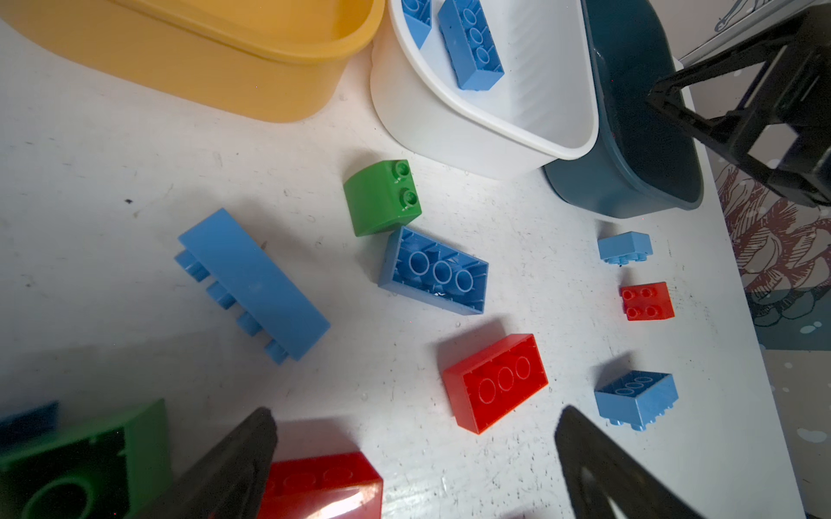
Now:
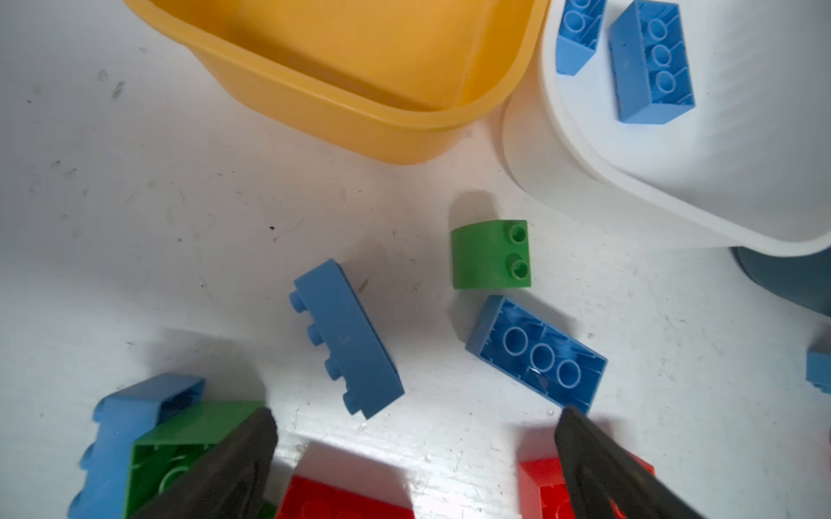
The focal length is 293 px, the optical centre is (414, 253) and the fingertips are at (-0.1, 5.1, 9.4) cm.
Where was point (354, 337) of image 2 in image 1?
[267, 284]
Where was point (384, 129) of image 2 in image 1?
[261, 66]
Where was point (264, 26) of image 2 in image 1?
out of view
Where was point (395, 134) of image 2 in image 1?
[273, 73]
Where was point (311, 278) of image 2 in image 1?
[201, 230]
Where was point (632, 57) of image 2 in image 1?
[458, 37]
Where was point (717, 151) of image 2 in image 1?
[525, 108]
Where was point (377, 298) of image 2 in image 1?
[281, 256]
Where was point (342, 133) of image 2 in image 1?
[208, 81]
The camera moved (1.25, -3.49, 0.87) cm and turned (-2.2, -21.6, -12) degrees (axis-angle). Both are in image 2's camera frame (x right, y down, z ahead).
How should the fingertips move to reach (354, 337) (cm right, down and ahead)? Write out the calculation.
In image 1: (267, 284)
Lens distortion: small
With the camera's turn undone = (267, 284) rotated by (2.2, 21.6, 12) degrees = (386, 253)
Disparity in y = 253 - 337 = -84 px
Pixels from centre = 253 - 253 = 0 px
Depth = (focal length * move down - pixels from centre * move ahead) / disparity = (293 * (-3.49) - 0 * 0.87) / (-84) = (-1022.57 - 0) / (-84) = -1022.57 / (-84) = 12.2 cm
Right of the camera ≈ -2.5 cm
Down from the camera ≈ 3.3 cm
From the fingertips = (right, down, depth) - fingertips = (-2.5, 3.3, 12.2) - (-0.1, 5.1, 9.4) = (-2.4, -1.8, 2.8) cm
Between the fingers? no
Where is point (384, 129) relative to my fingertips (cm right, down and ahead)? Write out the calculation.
In image 1: (261, 66)
Lens distortion: small
With the camera's turn undone = (261, 66) rotated by (2.2, 21.6, 12) degrees = (419, 52)
Disparity in y = 52 - 129 = -77 px
Pixels from centre = 52 - 253 = -201 px
Depth = (focal length * move down - pixels from centre * move ahead) / disparity = (293 * (-3.49) - (-201) * 0.87) / (-77) = (-1022.57 - (-174.87)) / (-77) = -847.7 / (-77) = 11.0 cm
Right of the camera ≈ -1.1 cm
Down from the camera ≈ -4.3 cm
From the fingertips = (right, down, depth) - fingertips = (-1.1, -4.3, 11.0) - (-0.1, 5.1, 9.4) = (-1.0, -9.4, 1.6) cm
Between the fingers? no
